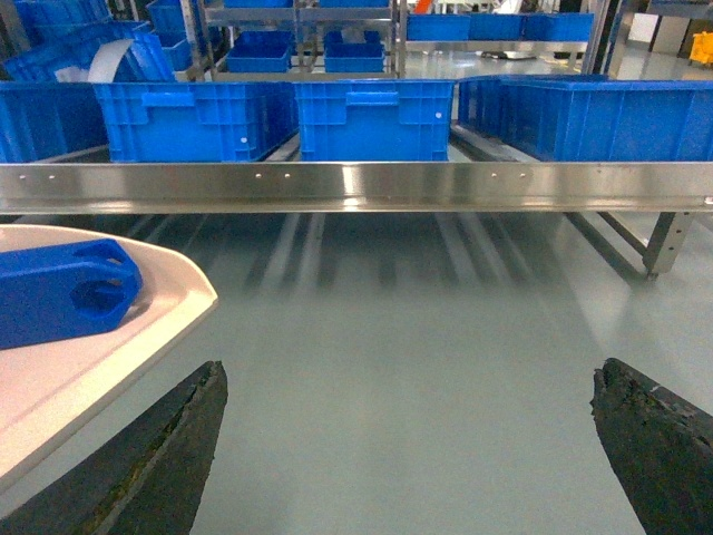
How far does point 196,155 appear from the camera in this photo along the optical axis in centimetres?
94.2

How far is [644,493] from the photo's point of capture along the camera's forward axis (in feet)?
0.270

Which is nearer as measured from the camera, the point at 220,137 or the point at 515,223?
the point at 220,137

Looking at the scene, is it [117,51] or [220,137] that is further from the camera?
[117,51]

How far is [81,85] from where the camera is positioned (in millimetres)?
1057

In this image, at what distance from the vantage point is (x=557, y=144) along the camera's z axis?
91.4 centimetres

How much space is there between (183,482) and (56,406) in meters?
0.183

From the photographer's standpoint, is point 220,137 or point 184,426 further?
point 220,137

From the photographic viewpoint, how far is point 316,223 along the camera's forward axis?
1536 millimetres

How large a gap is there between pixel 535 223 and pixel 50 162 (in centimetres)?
134.6

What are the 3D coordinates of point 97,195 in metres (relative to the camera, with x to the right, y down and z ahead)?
(-0.532, -0.162, 0.880)

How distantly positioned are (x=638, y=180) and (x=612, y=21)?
865mm

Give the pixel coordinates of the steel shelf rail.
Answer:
[358,184]

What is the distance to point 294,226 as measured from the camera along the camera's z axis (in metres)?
1.524

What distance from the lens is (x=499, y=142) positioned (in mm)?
1283

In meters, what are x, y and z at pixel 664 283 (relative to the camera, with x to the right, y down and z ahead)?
(0.784, 0.018, 1.162)

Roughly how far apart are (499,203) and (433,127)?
7.91 inches

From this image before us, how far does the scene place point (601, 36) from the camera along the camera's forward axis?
144.9 centimetres
